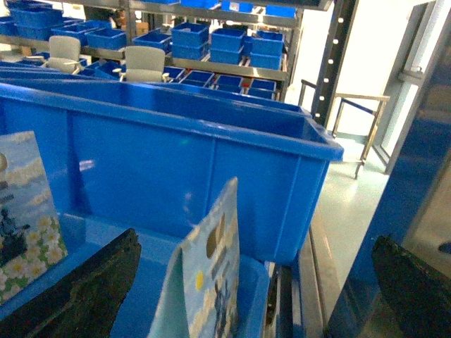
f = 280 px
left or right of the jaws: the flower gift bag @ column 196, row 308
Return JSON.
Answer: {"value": "left"}
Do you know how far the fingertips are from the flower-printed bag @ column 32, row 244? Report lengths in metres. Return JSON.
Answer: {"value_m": 0.310}
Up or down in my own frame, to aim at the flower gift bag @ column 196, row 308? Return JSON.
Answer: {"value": "down"}
